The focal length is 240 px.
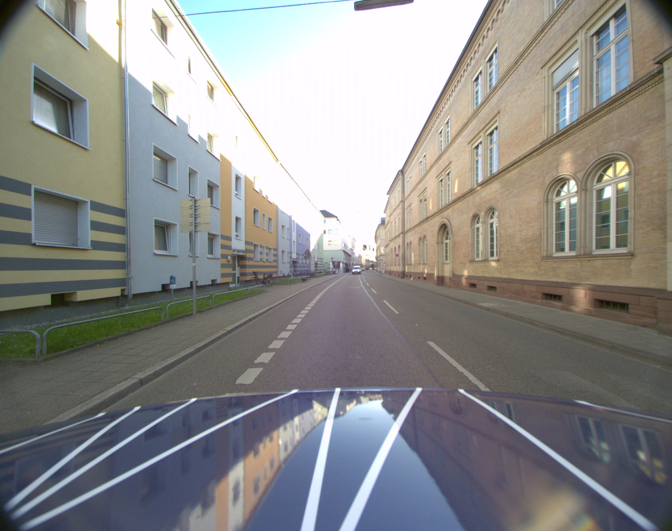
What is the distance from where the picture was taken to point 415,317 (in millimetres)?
7878

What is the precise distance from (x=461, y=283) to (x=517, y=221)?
583 cm

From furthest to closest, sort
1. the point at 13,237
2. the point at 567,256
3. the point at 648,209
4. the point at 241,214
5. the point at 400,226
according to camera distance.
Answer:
the point at 400,226
the point at 241,214
the point at 567,256
the point at 648,209
the point at 13,237

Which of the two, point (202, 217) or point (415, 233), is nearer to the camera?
point (202, 217)

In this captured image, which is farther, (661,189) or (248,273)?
(248,273)

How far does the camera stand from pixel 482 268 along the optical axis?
1279 centimetres

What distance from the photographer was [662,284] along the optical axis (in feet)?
17.5

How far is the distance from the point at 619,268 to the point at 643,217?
51.9 inches

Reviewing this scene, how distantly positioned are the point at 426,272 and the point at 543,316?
1487 centimetres

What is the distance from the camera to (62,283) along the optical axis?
612 cm

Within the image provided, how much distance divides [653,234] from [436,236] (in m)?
14.0

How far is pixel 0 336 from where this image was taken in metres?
5.07

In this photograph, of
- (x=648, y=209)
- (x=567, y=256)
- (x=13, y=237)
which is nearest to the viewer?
(x=13, y=237)

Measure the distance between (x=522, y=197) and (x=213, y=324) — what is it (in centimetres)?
1229

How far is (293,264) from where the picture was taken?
3141 centimetres

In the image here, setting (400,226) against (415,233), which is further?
(400,226)

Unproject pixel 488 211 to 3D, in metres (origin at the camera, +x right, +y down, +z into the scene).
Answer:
(7.77, -2.76, 12.19)

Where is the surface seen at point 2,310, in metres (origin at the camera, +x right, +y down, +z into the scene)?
(-6.89, 0.93, 5.01)

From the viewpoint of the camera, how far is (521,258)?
975 cm

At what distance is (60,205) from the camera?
6.36 m

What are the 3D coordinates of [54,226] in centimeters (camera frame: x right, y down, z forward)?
(-717, -100, 620)

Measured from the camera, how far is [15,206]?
525 cm

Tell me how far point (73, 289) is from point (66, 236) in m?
1.44
